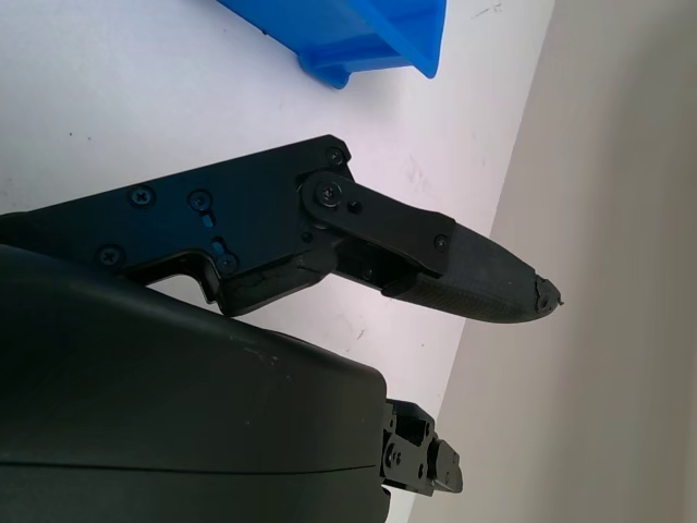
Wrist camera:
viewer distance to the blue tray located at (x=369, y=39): 8 in
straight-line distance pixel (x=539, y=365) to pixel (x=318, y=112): 15 in
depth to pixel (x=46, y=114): 6 in
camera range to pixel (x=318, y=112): 11 in
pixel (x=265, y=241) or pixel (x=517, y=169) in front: Pixel (x=265, y=241)
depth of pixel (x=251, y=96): 9 in
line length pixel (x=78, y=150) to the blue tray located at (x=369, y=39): 6 in
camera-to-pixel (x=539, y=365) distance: 19 in
